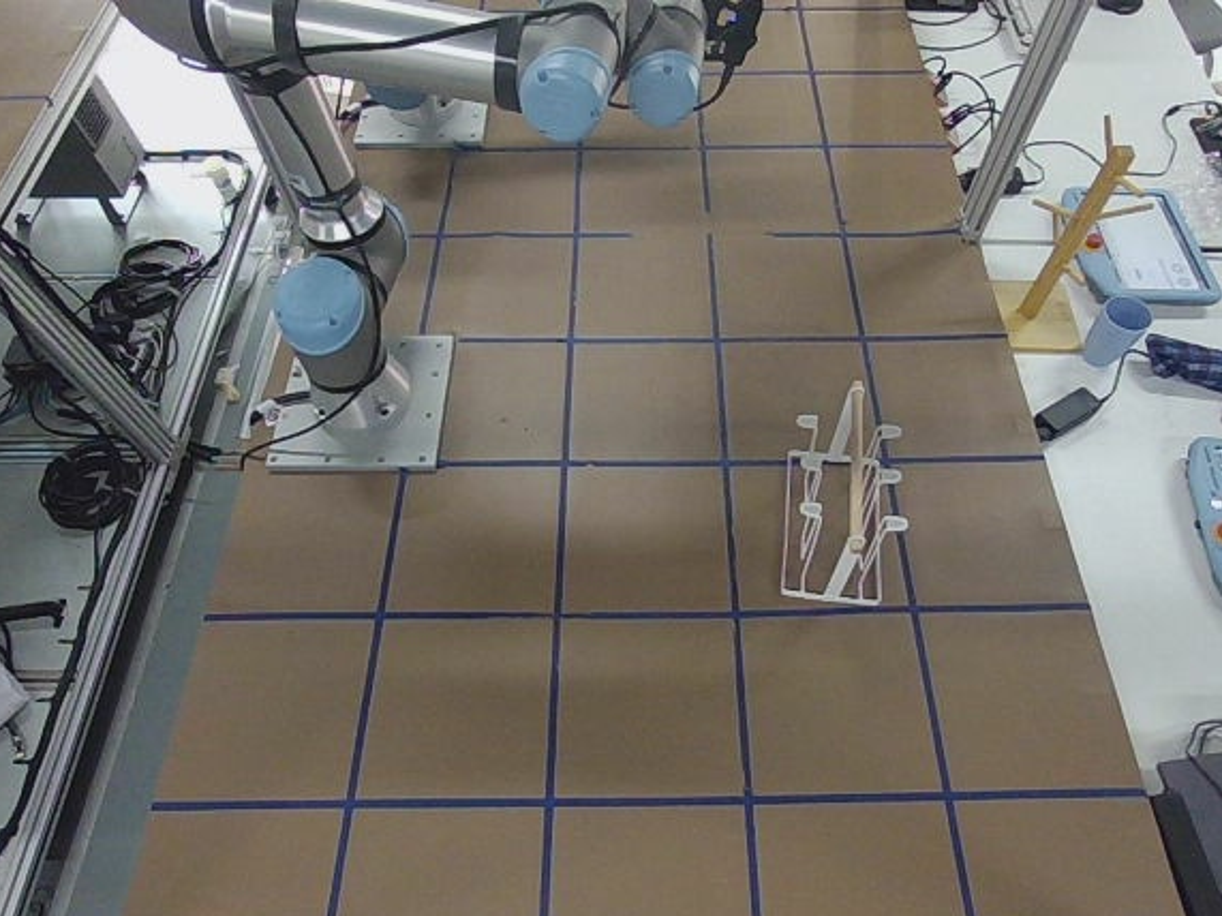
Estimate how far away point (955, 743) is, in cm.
97.4
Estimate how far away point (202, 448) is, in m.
2.138
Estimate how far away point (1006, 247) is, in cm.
150.5
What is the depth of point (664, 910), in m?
0.890
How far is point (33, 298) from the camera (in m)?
1.531
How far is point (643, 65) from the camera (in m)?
0.796
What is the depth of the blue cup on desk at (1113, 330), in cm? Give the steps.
Opposite edges: (1086, 357), (1140, 303)
True size ~ 12.1 cm
Size in pixels = sqrt((1140 - 1086)**2 + (357 - 303)**2) = 76 px
Focal length ~ 790 px
Distance from the camera = focal length * true size / size in pixels = 790 * 12.1 / 76 = 125.8 cm
